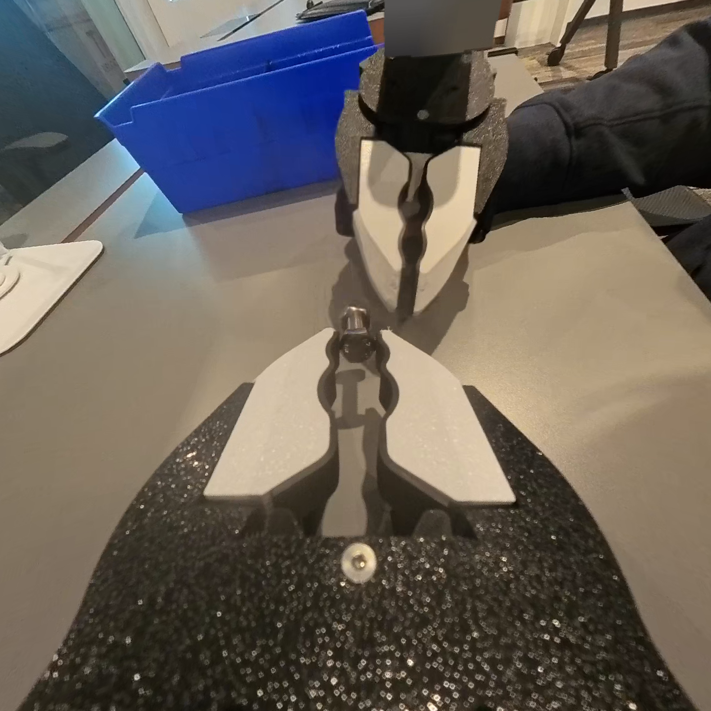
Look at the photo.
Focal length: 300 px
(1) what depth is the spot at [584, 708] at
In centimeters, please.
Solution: Looks like 3.7 cm.
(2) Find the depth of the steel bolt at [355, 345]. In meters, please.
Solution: About 0.140 m from the camera.
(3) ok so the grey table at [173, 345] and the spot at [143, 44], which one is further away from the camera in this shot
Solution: It's the spot at [143, 44].
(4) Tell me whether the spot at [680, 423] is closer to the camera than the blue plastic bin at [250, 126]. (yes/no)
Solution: Yes.
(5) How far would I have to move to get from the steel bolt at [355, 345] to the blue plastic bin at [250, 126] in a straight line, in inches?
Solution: Best guess: 11.2 in.
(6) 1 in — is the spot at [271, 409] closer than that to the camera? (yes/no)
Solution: No.
